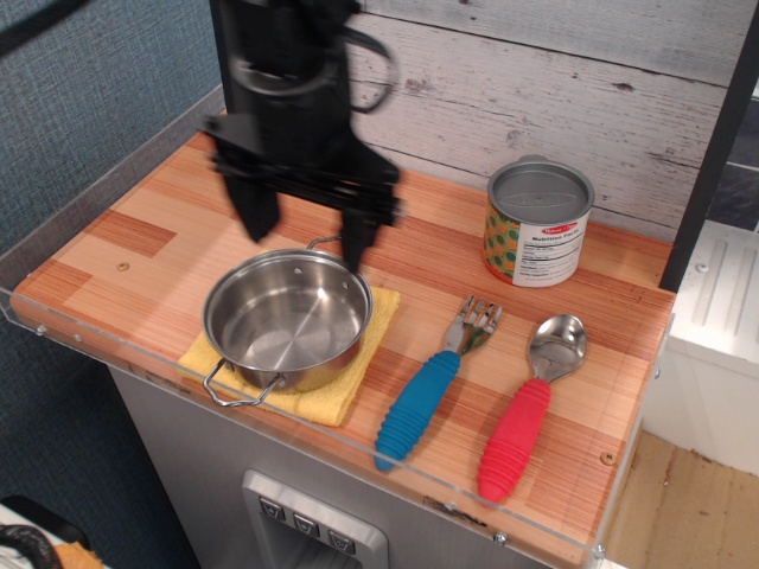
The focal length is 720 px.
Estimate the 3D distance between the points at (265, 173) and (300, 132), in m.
0.048
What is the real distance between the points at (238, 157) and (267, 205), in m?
0.039
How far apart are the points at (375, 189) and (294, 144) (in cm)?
4.3
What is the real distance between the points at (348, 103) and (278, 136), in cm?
4.3
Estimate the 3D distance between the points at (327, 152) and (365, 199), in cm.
2.8
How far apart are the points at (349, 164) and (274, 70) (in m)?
0.055
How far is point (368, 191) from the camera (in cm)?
33.2
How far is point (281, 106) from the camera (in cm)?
30.8
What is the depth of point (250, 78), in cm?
29.6
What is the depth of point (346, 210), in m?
0.335
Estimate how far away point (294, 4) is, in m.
0.273
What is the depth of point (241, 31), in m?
0.287
